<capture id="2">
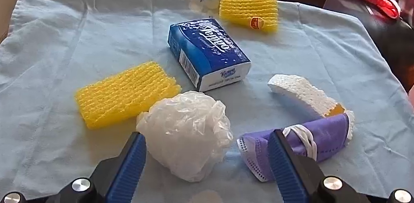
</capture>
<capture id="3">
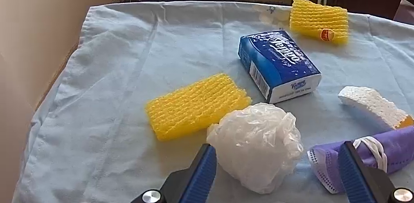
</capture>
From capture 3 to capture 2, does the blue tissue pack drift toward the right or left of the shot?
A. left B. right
A
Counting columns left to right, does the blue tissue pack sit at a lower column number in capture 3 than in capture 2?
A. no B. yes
A
